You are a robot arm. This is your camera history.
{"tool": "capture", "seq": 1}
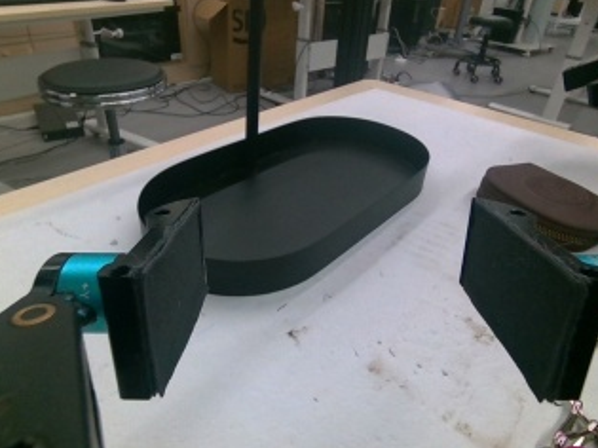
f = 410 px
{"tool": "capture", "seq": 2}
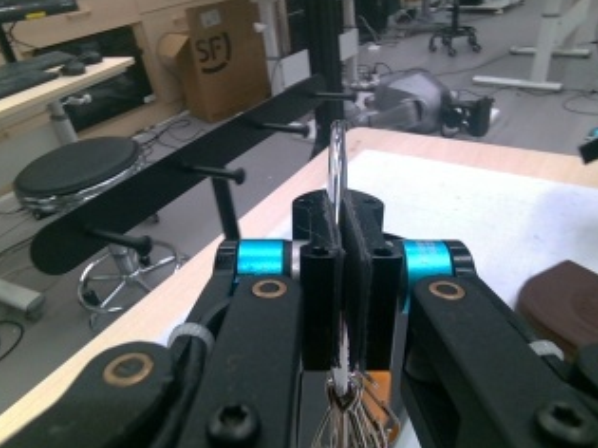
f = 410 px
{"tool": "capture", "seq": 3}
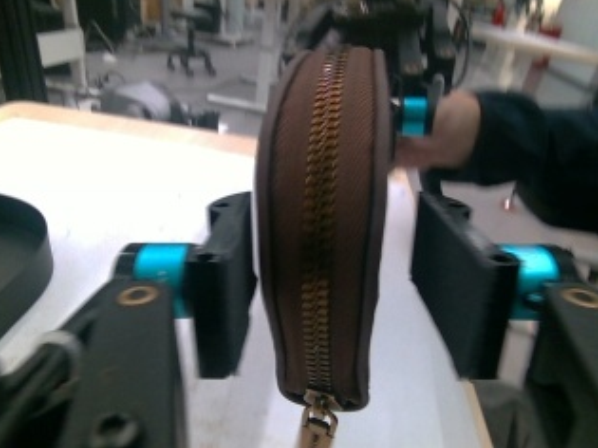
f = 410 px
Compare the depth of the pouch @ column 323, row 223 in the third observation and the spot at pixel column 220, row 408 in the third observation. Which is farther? I think the spot at pixel column 220, row 408 in the third observation.
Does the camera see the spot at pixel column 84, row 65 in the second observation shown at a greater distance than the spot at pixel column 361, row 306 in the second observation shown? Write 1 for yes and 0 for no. 1
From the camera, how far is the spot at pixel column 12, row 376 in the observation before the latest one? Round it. About 4 feet from the camera.
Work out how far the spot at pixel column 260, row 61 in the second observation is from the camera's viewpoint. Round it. Roughly 8 feet from the viewpoint.
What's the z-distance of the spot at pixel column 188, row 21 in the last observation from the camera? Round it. 11 feet.
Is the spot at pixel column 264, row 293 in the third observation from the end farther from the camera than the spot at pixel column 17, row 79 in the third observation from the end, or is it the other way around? My answer is the spot at pixel column 17, row 79 in the third observation from the end.
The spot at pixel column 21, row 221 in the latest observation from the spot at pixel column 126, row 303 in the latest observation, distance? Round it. Around 1 foot, point to point.
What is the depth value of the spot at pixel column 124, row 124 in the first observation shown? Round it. Somewhere near 7 feet.
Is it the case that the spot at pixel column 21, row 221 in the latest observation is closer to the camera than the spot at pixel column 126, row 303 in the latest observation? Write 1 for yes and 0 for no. 0
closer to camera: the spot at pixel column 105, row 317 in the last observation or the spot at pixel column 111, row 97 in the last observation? The spot at pixel column 105, row 317 in the last observation is closest.
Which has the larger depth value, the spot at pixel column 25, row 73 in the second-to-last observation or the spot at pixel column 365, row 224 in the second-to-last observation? The spot at pixel column 25, row 73 in the second-to-last observation lies farther out.
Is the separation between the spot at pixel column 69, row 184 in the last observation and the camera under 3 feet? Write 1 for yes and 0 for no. 1
